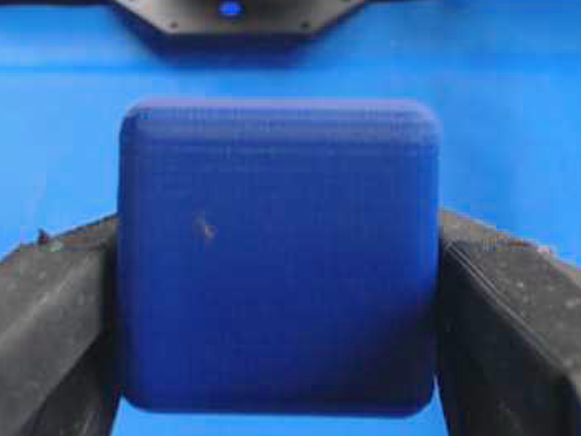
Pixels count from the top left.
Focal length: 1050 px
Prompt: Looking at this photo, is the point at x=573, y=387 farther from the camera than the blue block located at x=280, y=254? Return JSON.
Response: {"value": false}

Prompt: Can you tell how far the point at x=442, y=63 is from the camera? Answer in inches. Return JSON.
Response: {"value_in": 24.4}

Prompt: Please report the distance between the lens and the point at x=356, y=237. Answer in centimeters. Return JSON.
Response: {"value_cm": 13.8}

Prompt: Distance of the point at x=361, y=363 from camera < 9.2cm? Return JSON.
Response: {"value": false}

